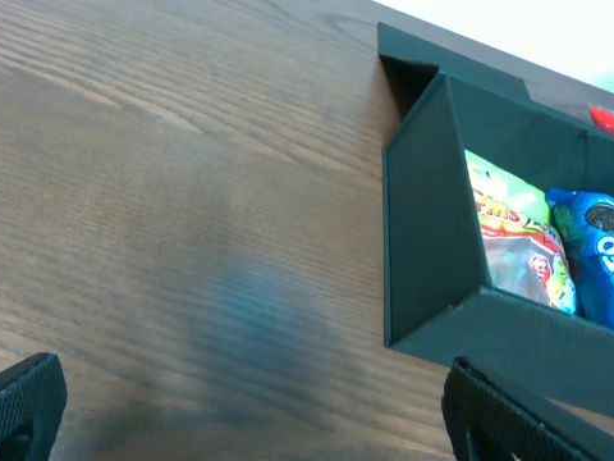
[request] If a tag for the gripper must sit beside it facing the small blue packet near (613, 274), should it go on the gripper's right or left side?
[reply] Right
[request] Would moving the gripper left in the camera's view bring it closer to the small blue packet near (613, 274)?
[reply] No
